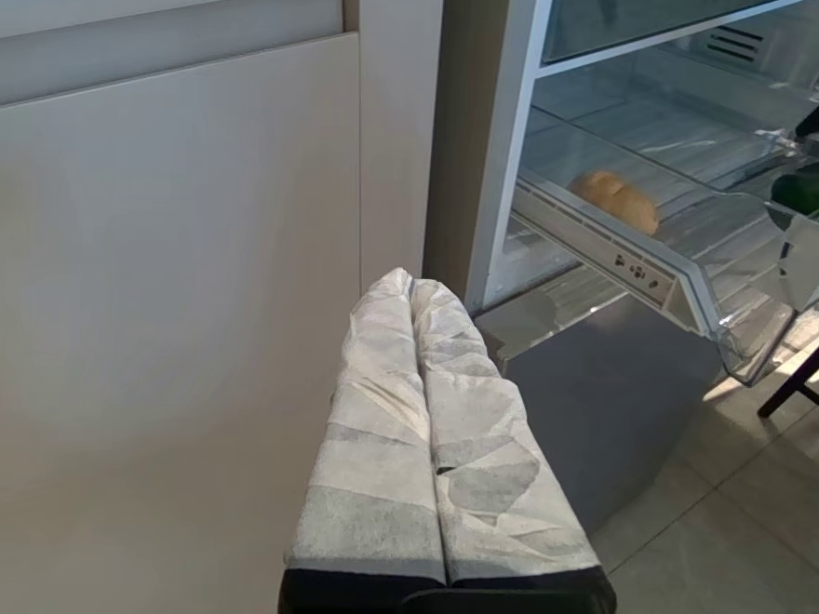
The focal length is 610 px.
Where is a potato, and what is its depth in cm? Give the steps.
Position in the image: (598, 185)
Opposite edges: (581, 176), (658, 220)
Size in pixels = √((658 - 581)² + (220 - 176)²) = 89 px
Actual size ≈ 8.2 cm
Distance from the camera = focal length × actual size / size in pixels = 610 × 8.2 / 89 = 56.2 cm
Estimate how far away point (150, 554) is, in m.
0.596
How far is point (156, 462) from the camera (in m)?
0.522
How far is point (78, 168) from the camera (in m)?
0.343
